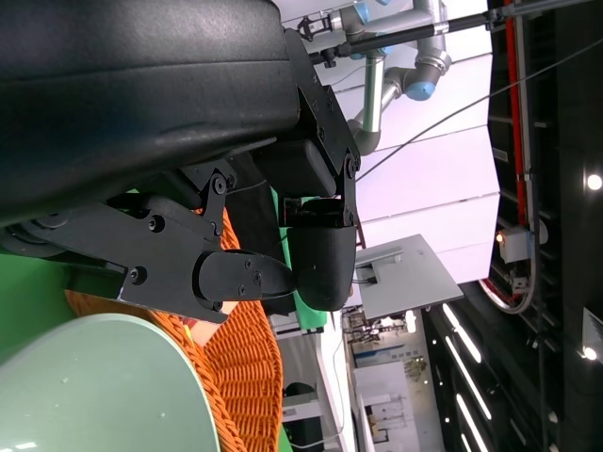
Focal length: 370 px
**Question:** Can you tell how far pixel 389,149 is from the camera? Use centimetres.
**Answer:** 220.7

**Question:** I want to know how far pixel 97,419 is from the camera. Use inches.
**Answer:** 9.1

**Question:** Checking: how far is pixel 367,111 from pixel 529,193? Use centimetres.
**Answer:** 373.6

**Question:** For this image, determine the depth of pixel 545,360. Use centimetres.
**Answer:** 502.1

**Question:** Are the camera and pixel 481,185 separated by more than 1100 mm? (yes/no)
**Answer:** Yes.

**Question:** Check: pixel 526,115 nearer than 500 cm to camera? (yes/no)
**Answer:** Yes.

